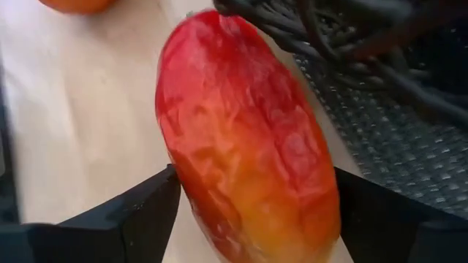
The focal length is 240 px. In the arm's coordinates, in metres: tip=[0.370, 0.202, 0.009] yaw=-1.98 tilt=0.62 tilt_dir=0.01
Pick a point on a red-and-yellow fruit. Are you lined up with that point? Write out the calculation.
Red-and-yellow fruit: at (246, 138)
Spot straight below the gripper: (254, 174)
Error right in the picture ≈ 0.005 m, ignoring height (the point only appears left of the landing spot because of the viewpoint)
Error up in the picture ≈ 0.010 m
Picture right, in the arm's axes = (cos(yaw), sin(yaw)) = (cos(-1.98), sin(-1.98)) = (-0.398, -0.917)
Picture up, in the arm's axes = (-sin(yaw), cos(yaw)) = (0.917, -0.398)
Move = error right · picture right + error up · picture up = 0.005 · (-0.398, -0.917) + 0.010 · (0.917, -0.398) = (0.007, -0.009) m
Goal = tip + move = (0.370, 0.202) + (0.007, -0.009) = (0.377, 0.193) m
Length of the move = √(0.007² + (-0.009)²) = 0.011 m
Lined up (within 0.02 m)? 0.011 < 0.02, so yes
